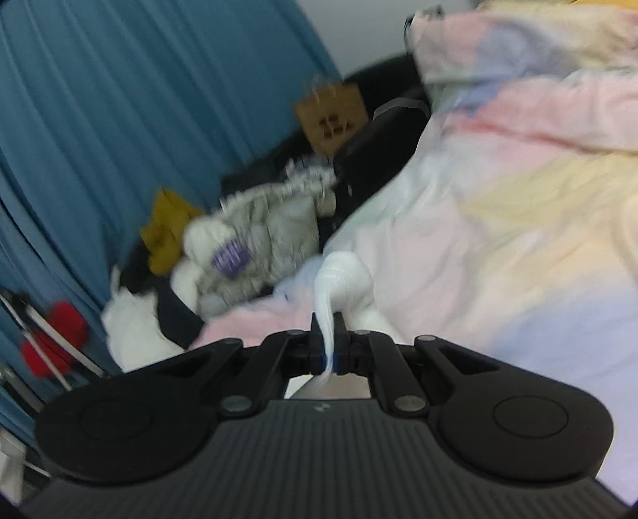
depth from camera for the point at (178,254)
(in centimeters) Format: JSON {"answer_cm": 82.4}
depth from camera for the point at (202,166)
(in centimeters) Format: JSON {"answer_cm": 117.3}
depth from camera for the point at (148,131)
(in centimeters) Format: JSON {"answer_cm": 101.9}
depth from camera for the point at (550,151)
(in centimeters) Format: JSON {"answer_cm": 32.7}
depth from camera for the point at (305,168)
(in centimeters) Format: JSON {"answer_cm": 118.6}
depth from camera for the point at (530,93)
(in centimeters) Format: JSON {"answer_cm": 36.1}
